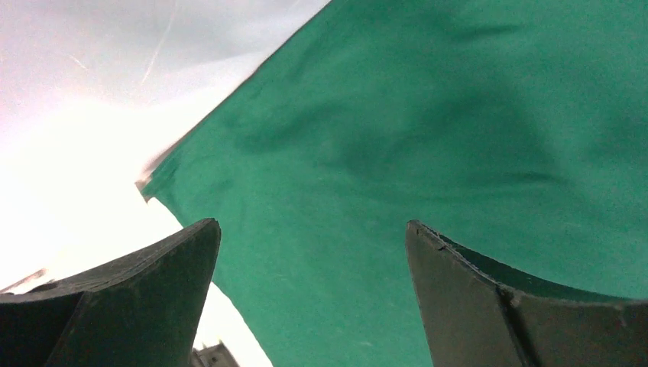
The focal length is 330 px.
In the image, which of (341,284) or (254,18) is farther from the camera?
(341,284)

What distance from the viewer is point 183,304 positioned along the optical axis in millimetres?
111

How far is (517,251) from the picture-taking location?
202 millimetres

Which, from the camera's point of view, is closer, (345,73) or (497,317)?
(497,317)

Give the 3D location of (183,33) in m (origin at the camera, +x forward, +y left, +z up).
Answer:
(0.240, 0.102, 0.113)

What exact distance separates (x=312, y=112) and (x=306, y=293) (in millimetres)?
152

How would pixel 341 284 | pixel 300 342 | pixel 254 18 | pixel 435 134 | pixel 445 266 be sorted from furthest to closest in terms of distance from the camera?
1. pixel 300 342
2. pixel 341 284
3. pixel 254 18
4. pixel 435 134
5. pixel 445 266

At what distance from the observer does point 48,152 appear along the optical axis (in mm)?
310

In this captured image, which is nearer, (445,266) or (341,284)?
(445,266)

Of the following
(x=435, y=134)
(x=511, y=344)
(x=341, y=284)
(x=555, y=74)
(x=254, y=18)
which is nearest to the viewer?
(x=511, y=344)

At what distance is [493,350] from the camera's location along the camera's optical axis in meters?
0.072

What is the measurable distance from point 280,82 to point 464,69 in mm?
123

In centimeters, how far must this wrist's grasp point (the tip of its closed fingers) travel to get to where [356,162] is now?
9.3

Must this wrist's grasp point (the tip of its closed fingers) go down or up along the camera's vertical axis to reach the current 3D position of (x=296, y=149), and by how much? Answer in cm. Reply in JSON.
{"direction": "up", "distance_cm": 4.6}

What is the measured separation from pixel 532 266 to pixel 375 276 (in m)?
0.104

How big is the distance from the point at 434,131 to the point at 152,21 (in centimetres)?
21.6

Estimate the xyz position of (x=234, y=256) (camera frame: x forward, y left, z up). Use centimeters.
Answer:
(30.8, 8.1, -6.4)

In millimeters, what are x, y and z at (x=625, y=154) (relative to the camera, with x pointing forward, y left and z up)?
(166, -154, 17)

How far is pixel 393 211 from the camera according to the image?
230 mm

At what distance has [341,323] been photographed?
27.7 centimetres

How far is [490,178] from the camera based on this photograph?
19.7cm

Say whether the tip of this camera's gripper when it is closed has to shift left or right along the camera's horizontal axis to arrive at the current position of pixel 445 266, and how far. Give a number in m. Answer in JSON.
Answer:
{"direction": "right", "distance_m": 0.042}

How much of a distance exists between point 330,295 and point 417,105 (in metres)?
0.165

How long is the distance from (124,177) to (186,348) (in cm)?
27.8

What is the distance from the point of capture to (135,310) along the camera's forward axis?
84mm

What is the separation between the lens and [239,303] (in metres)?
0.324

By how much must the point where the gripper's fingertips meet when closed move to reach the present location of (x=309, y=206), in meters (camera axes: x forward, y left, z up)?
(0.109, 0.005, 0.002)
